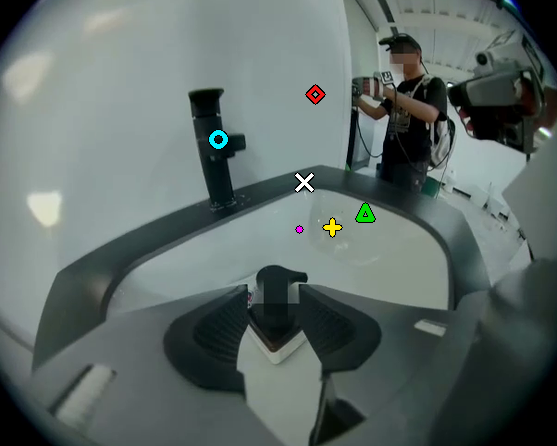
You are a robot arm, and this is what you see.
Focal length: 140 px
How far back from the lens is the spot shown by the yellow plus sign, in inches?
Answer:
12.0 in.
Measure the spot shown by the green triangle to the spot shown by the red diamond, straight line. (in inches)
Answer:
16.1 in.
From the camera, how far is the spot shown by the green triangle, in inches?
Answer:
10.4 in.
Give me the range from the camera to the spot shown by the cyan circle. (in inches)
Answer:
4.0 in.
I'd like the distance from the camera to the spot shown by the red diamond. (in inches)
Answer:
13.7 in.
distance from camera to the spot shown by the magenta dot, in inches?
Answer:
12.8 in.
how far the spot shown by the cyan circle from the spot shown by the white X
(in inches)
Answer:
10.7 in.
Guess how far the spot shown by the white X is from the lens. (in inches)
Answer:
13.5 in.
